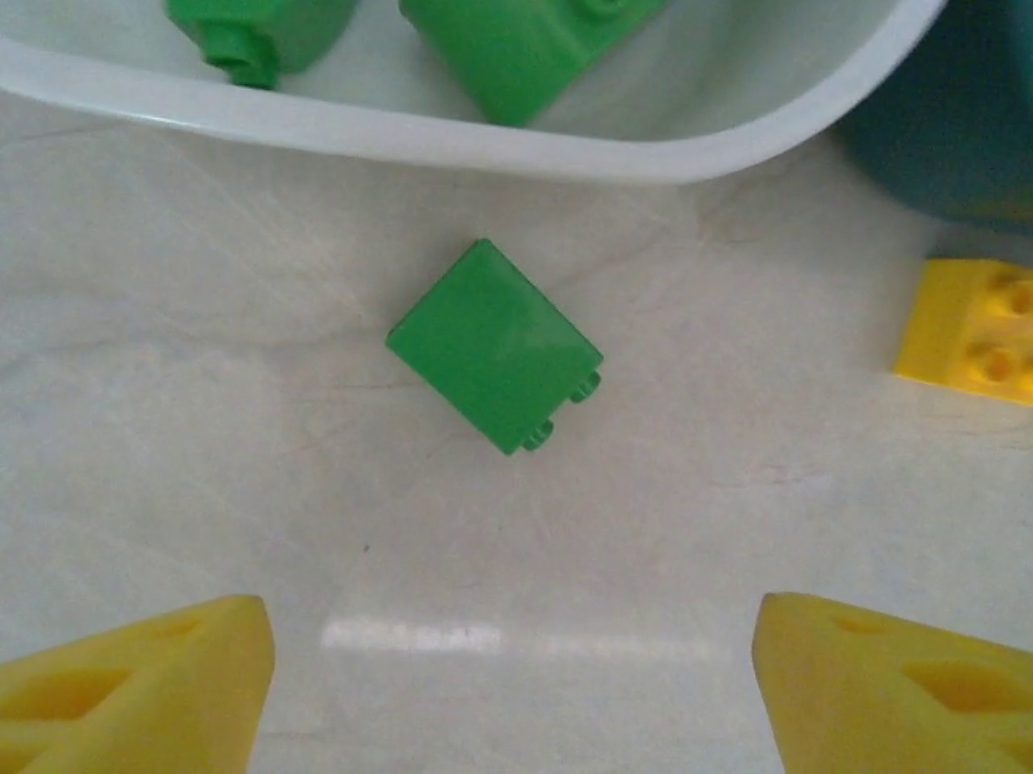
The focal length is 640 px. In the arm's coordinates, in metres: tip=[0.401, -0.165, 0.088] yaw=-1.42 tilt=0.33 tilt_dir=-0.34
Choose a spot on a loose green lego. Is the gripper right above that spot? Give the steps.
Loose green lego: pixel (494, 344)
Where the gripper would land: (466, 483)
Error right in the picture ≈ 0.005 m
Error up in the picture ≈ 0.037 m
Picture right, in the arm's axes = (cos(yaw), sin(yaw)) = (cos(-1.42), sin(-1.42)) = (0.150, -0.989)
Picture up, in the arm's axes = (-sin(yaw), cos(yaw)) = (0.989, 0.150)
Move = error right × picture right + error up × picture up = 0.005 × (0.150, -0.989) + 0.037 × (0.989, 0.150) = (0.037, 0.001) m
New position = tip + move = (0.401, -0.165) + (0.037, 0.001) = (0.438, -0.164) m
Distance to move = √(0.037² + 0.001²) = 0.037 m
Lined up (within 0.02 m)? 0.037 ≥ 0.02, so no
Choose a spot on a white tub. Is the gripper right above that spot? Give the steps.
White tub: pixel (485, 145)
Where the gripper would land: (466, 483)
Error right in the picture ≈ -0.004 m
Error up in the picture ≈ 0.067 m
Picture right, in the arm's axes = (cos(yaw), sin(yaw)) = (cos(-1.42), sin(-1.42)) = (0.150, -0.989)
Picture up, in the arm's axes = (-sin(yaw), cos(yaw)) = (0.989, 0.150)
Move = error right × picture right + error up × picture up = -0.004 × (0.150, -0.989) + 0.067 × (0.989, 0.150) = (0.066, 0.014) m
New position = tip + move = (0.401, -0.165) + (0.066, 0.014) = (0.467, -0.151) m
Distance to move = √(0.066² + 0.014²) = 0.067 m
Lined up (within 0.02 m)? 0.067 ≥ 0.02, so no
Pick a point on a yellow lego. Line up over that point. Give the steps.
Yellow lego: pixel (977, 331)
Where the gripper would land: (466, 483)
Error right in the picture ≈ 0.121 m
Error up in the picture ≈ 0.037 m
Picture right, in the arm's axes = (cos(yaw), sin(yaw)) = (cos(-1.42), sin(-1.42)) = (0.150, -0.989)
Picture up, in the arm's axes = (-sin(yaw), cos(yaw)) = (0.989, 0.150)
Move = error right × picture right + error up × picture up = 0.121 × (0.150, -0.989) + 0.037 × (0.989, 0.150) = (0.055, -0.114) m
New position = tip + move = (0.401, -0.165) + (0.055, -0.114) = (0.456, -0.279) m
Distance to move = √(0.055² + (-0.114)²) = 0.127 m
Already lined up (within 0.02 m)? 0.127 ≥ 0.02, so no
